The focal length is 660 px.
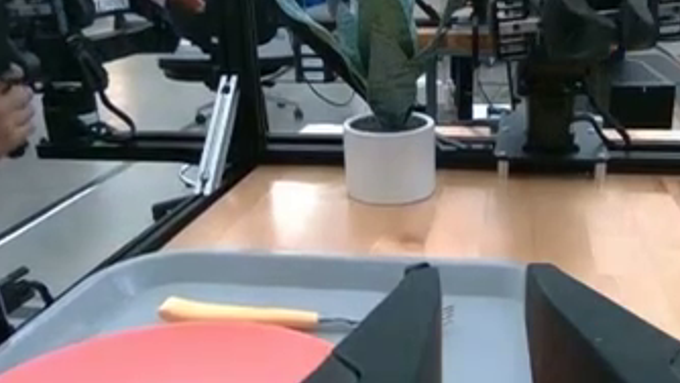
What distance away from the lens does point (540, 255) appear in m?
0.53

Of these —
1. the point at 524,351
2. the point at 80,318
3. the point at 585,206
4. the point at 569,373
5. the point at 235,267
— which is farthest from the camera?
the point at 585,206

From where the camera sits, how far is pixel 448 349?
0.42 metres

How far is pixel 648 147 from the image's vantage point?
0.75 meters

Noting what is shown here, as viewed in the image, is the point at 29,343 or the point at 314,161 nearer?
the point at 29,343

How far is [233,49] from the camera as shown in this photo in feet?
2.68

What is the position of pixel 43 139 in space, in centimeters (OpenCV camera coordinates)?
(-36.7, -6.6, 88.8)

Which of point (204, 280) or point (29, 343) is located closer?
point (29, 343)

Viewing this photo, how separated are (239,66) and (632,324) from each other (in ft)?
2.56

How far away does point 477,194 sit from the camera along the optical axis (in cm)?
68.0

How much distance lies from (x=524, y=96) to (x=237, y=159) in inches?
13.56

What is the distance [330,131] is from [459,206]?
0.28 metres

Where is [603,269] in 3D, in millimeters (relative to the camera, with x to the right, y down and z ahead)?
(208, 62, 502)

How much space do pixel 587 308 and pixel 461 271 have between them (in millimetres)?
403

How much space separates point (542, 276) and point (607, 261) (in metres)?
0.46

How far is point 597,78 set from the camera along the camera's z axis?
26.49 inches

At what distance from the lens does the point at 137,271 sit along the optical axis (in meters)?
0.53

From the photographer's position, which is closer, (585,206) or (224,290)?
(224,290)

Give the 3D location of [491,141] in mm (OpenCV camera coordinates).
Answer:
(184, -60, 784)

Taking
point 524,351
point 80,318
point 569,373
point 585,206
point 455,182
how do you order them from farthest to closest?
point 455,182
point 585,206
point 80,318
point 524,351
point 569,373

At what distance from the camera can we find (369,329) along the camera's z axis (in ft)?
0.26

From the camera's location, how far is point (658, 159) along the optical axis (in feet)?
2.32
